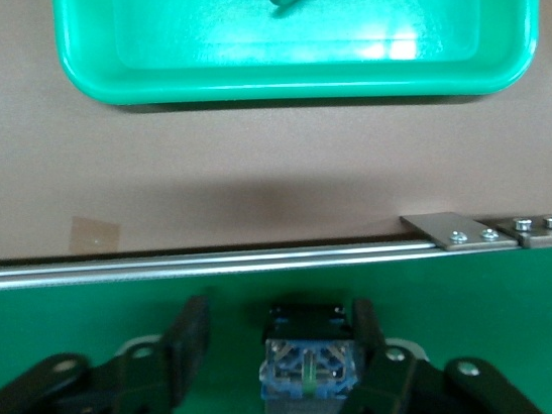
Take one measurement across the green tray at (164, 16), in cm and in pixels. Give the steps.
Physical size ≈ 25.3 cm
Edge pixels: (54, 17), (537, 17)
Size in the image = 537 - 54 = 483 px
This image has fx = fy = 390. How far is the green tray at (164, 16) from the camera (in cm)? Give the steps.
Distance = focal length · physical size / size in the image = 390 · 25.3 / 483 = 20.4 cm
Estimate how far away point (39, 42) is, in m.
0.224
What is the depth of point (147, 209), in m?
0.236
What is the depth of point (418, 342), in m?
0.176
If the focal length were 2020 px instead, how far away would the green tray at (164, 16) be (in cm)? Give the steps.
Distance = focal length · physical size / size in the image = 2020 · 25.3 / 483 = 105.8 cm
